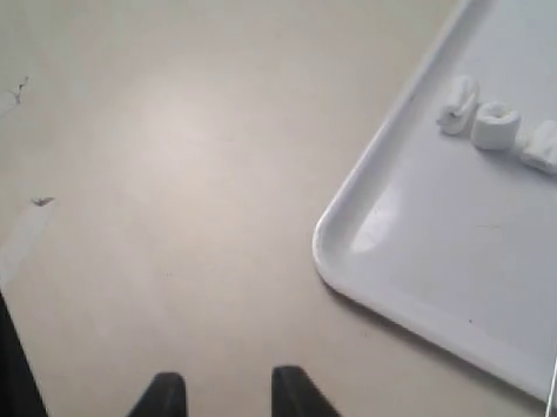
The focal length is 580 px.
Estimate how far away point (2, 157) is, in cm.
41.9
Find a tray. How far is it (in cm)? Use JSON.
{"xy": [444, 235], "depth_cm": 31.5}
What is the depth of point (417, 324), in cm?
29.3
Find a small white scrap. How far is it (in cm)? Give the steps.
Position in the image: (461, 102)
Endpoints: (447, 134), (471, 77)
Size in pixels = sqrt((471 - 447)^2 + (134 - 77)^2) = 62 px
Physical size: about 3.6 cm
Distance from the camera = focal length * physical size / size in pixels = 580 * 3.6 / 62 = 33.7 cm
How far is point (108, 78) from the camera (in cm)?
42.5
